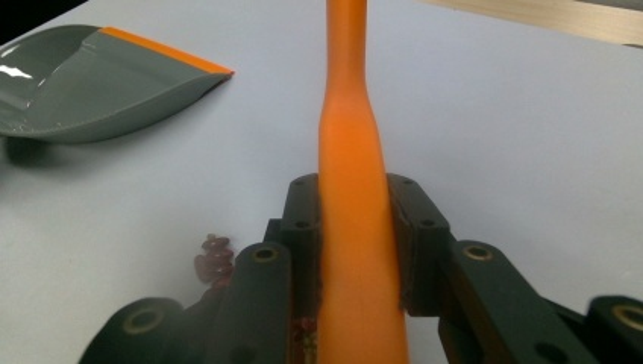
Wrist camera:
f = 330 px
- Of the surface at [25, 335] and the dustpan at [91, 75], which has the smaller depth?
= surface at [25, 335]
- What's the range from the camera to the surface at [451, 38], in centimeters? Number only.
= 27.8
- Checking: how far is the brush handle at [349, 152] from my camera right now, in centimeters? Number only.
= 8.5
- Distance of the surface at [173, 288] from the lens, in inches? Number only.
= 6.8
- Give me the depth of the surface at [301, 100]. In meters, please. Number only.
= 0.250
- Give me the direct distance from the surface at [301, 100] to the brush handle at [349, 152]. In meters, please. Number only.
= 0.174
